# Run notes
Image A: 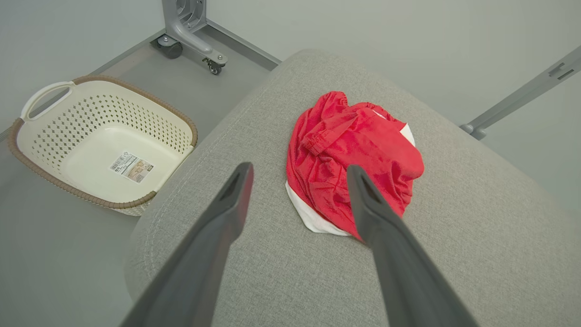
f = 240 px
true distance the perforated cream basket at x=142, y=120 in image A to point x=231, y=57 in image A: 0.41 metres
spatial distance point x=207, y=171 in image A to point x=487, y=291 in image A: 0.38 metres
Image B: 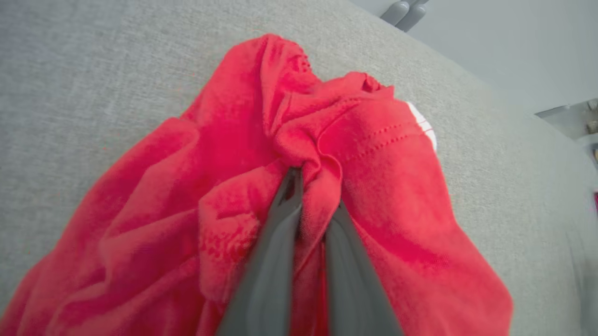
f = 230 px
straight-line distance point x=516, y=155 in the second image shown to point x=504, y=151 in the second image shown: 0.03 metres
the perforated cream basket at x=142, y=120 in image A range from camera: 0.57 metres
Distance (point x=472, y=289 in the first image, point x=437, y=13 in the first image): 0.60 metres
